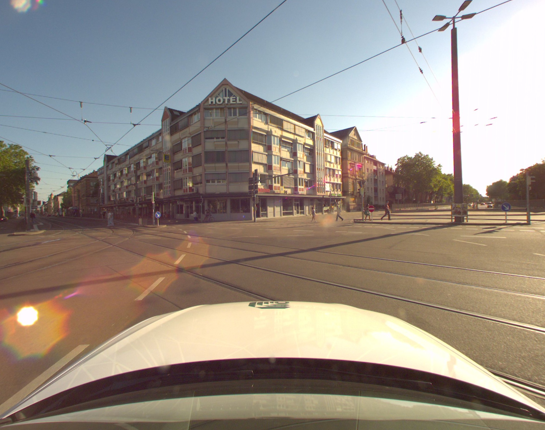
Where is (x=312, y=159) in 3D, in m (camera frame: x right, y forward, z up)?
(7.68, 47.66, 10.51)

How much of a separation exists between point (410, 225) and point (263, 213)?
23.0m

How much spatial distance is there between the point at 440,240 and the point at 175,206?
39.3m

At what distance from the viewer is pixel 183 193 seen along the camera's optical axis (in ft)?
128

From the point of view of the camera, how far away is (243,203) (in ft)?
142

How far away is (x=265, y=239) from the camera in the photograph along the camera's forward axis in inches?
495

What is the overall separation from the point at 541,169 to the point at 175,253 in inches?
4108

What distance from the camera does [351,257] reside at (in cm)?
773

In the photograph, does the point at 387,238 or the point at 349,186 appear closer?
the point at 387,238

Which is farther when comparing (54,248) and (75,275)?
(54,248)

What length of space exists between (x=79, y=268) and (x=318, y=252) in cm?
729

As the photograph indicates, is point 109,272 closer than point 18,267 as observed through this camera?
Yes

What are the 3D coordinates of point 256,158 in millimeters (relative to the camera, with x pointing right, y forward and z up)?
(-2326, 35465, 8086)

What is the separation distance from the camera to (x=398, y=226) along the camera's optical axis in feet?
55.3

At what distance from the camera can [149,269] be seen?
21.8 feet

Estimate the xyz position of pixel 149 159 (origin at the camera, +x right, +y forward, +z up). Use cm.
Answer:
(-2539, 5009, 1133)

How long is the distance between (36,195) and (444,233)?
110 feet

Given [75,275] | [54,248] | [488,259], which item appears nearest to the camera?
[75,275]

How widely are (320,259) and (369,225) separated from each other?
1245 centimetres

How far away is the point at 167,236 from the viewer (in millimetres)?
15438

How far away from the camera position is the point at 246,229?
18251 millimetres

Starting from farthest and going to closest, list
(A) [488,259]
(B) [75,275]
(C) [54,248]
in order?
(C) [54,248]
(A) [488,259]
(B) [75,275]

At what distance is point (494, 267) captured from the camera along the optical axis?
6.21 meters
